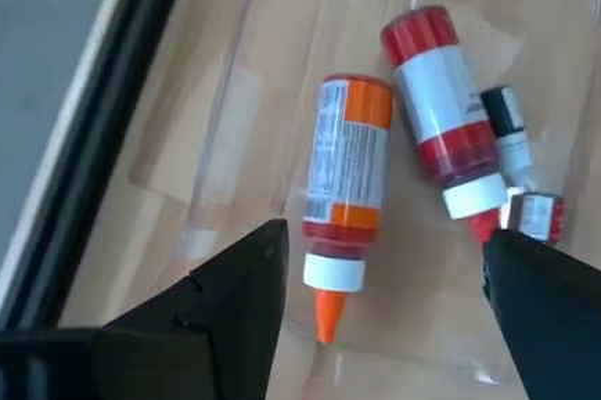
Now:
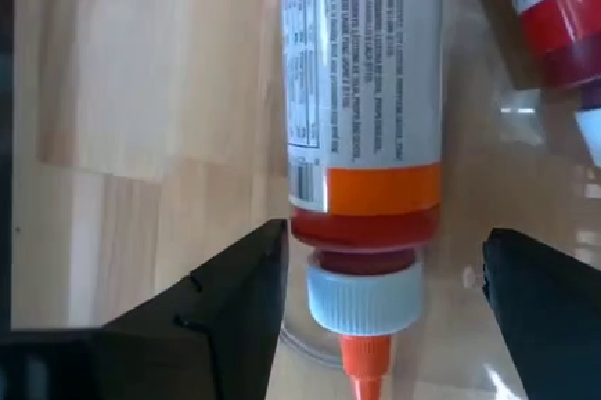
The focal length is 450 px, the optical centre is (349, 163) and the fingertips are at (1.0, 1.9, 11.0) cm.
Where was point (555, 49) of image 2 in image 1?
[433, 159]
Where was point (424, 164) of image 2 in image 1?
[376, 207]
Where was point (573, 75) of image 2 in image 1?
[441, 171]
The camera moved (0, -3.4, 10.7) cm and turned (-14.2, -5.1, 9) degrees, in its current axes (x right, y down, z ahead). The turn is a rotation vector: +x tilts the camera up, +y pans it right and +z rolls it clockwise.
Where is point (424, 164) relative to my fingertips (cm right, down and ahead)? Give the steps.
In image 1: (376, 207)
Lens distortion: small
Without the rotation = (376, 207) rotated by (14.2, 5.1, -9) degrees = (415, 87)
Parallax in y = 87 − 164 = -77 px
Pixels from centre = 87 − 163 = -76 px
Depth = (focal length × move down − pixels from centre × move ahead) / parallax = (450 × (-3.4) − (-76) × 10.7) / (-77) = (-1530 − (-813.2)) / (-77) = -716.8 / (-77) = 9.3 cm
Right of the camera = (x − centre x) × depth / focal length = (424 − 349) × 9.3 / 450 = 1.6 cm
Down from the camera = (y − centre y) × depth / focal length = (164 − 163) × 9.3 / 450 = 0.0 cm
From the fingertips = (right, down, depth) − fingertips = (1.6, 0.0, 9.3) − (1.0, 1.9, 11.0) = (0.6, -1.9, -1.7) cm
Between the fingers? no
